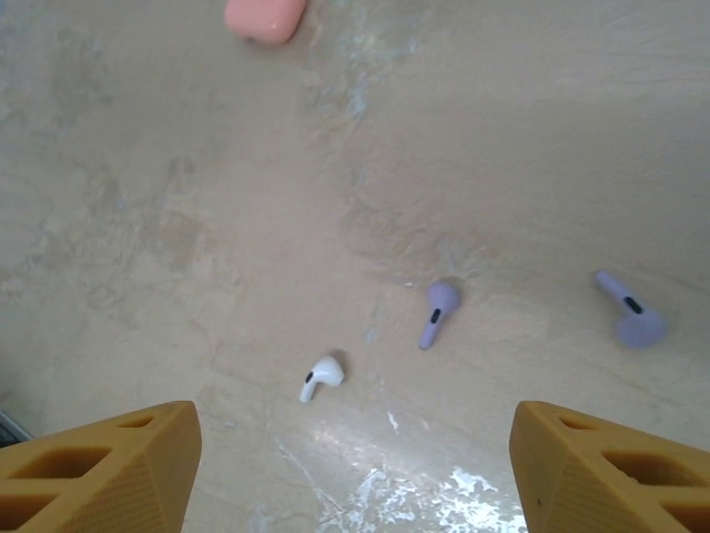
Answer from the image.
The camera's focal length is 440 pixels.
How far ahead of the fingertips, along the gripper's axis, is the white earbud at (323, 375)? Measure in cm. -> 10.9 cm
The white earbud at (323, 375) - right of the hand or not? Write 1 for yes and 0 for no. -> 0
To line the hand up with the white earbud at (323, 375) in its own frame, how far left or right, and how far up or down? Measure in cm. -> 1.7 cm to the left and 8.3 cm down
